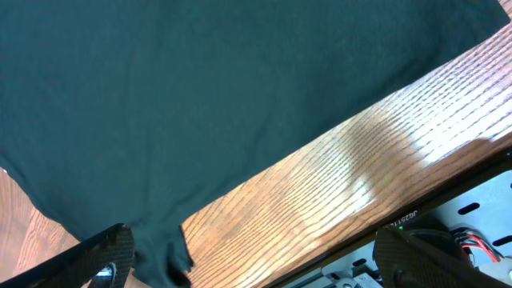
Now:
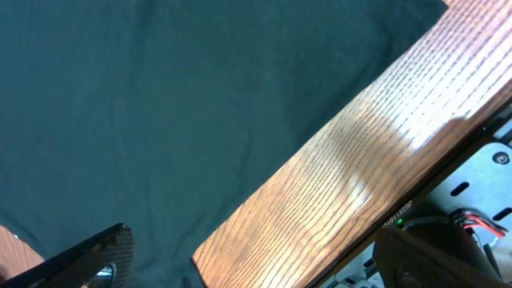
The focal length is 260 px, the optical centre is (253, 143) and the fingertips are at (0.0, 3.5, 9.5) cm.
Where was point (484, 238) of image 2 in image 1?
[479, 261]
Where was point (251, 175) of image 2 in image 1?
[260, 155]
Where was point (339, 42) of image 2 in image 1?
[384, 35]
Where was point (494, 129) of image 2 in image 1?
out of view
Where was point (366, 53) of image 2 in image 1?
[409, 53]
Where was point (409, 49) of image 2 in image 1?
[455, 58]
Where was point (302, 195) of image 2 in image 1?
[306, 185]
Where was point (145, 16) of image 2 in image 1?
out of view
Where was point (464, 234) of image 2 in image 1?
[462, 252]
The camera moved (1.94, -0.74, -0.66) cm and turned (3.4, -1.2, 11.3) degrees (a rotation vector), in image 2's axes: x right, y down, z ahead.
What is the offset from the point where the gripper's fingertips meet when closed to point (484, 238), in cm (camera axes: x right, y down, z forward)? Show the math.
In image 1: (479, 261)
Lens distortion: small
With the camera's turn undone = (479, 261) rotated by (-3.4, 1.2, -11.3) degrees = (516, 233)
Parallax in x = 516 - 484 = 32 px
Pixels from centre = 516 - 253 = 263 px
Depth = (focal length × move right - pixels from centre × move ahead) / parallax = (260 × 1.94 - 263 × (-0.66)) / 32 = (504.4 - (-173.58)) / 32 = 677.98 / 32 = 21.2 cm
Right of the camera ≈ 19.0 cm
Down from the camera ≈ 7.9 cm
From the fingertips = (right, down, depth) - fingertips = (19.0, 7.9, 21.2) - (0.0, 3.5, 9.5) = (19.0, 4.4, 11.7) cm
Would the fingertips close on that exact spot? no
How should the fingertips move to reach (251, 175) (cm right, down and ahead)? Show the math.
In image 1: (260, 155)
Lens distortion: small
With the camera's turn undone = (260, 155) rotated by (-3.4, 1.2, -11.3) degrees = (269, 168)
Parallax in x = 269 - 251 = 18 px
Pixels from centre = 269 - 253 = 16 px
Depth = (focal length × move right - pixels from centre × move ahead) / parallax = (260 × 1.94 - 16 × (-0.66)) / 18 = (504.4 - (-10.56)) / 18 = 514.96 / 18 = 28.6 cm
Right of the camera = (x - centre x) × depth / focal length = (251 - 253) × 28.6 / 260 = -0.2 cm
Down from the camera = (y - centre y) × depth / focal length = (175 - 143) × 28.6 / 260 = 3.5 cm
From the fingertips = (right, down, depth) - fingertips = (-0.2, 3.5, 28.6) - (0.0, 3.5, 9.5) = (-0.2, 0.0, 19.1) cm
Would the fingertips close on that exact spot? no
